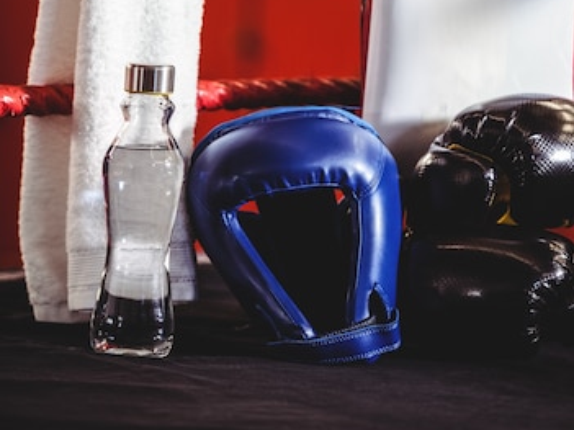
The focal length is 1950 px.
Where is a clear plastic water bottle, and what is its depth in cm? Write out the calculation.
Location: (139, 221)
Opposite edges: (130, 352), (149, 67)
Size in the image = sqrt((149 - 130)**2 + (352 - 67)**2) = 286 px
Actual size ~ 25.9 cm
Depth = focal length * actual size / size in the image = 1950 * 25.9 / 286 = 176.6 cm
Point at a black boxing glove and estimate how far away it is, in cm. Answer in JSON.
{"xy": [504, 295], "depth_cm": 175.8}
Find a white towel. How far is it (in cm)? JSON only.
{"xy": [92, 48], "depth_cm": 184.6}
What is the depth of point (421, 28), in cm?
205.5
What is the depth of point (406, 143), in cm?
203.7
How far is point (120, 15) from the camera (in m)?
1.868
